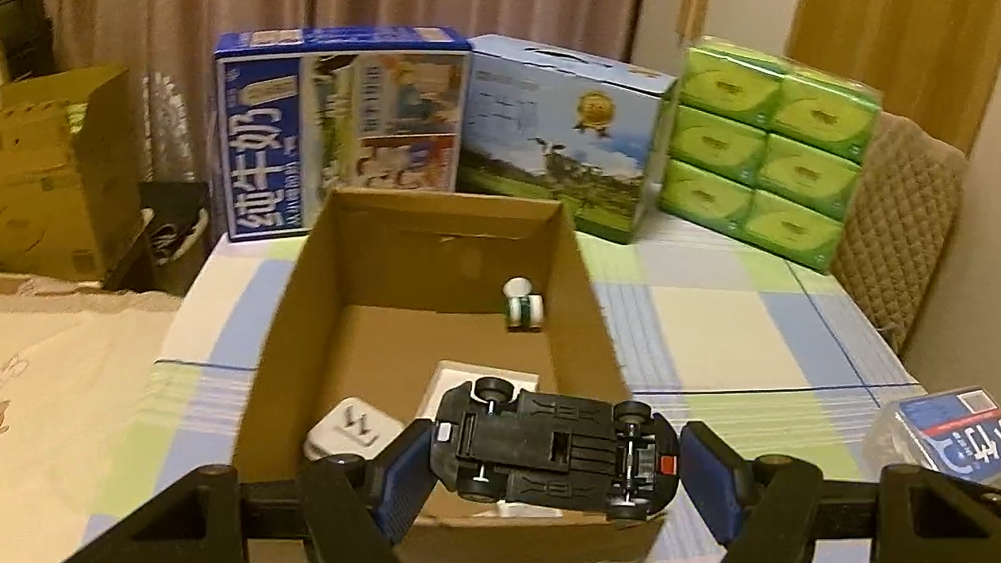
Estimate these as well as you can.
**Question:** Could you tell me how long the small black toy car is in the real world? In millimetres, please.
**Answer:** 58 millimetres

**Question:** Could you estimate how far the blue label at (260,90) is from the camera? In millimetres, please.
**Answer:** 526 millimetres

